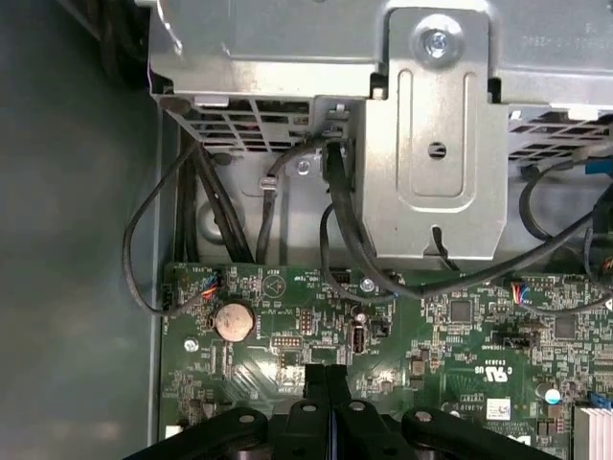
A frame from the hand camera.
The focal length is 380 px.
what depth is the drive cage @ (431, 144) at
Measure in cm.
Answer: About 12.6cm from the camera.
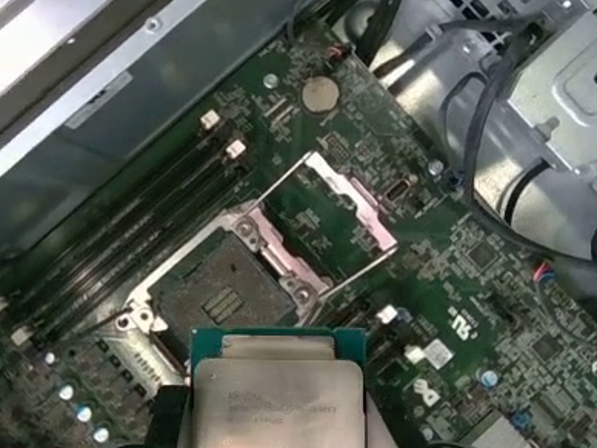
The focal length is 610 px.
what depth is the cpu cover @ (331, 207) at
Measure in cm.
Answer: About 33.3cm from the camera.
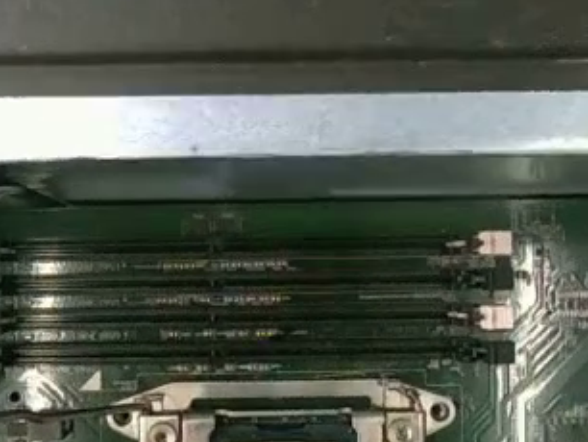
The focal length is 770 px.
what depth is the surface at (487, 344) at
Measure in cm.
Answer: About 21.3cm from the camera.
